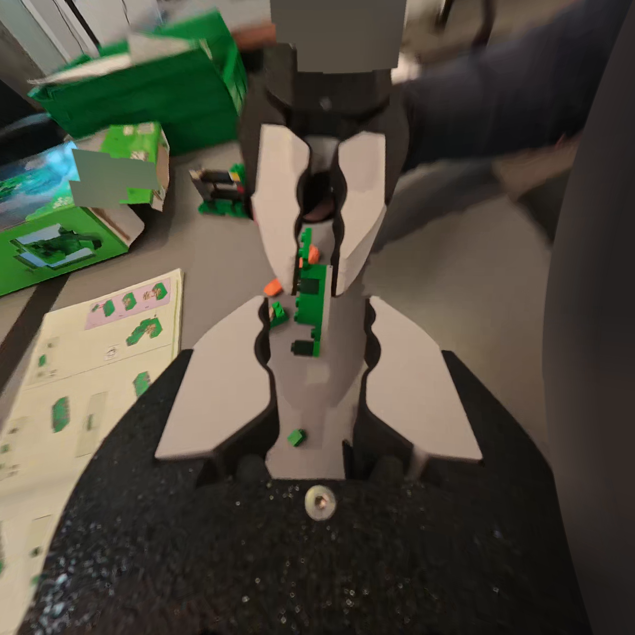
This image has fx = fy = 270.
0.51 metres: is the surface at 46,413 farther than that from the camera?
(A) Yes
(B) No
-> B
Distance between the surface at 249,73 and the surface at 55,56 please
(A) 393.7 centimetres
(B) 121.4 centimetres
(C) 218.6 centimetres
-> A
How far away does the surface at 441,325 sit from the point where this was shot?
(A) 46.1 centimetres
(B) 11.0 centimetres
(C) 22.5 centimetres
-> C
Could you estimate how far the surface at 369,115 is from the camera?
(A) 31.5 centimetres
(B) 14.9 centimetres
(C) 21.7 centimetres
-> B
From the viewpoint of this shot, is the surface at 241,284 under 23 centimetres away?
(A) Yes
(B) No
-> B
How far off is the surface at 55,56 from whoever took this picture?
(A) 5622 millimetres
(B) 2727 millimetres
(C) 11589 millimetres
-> B
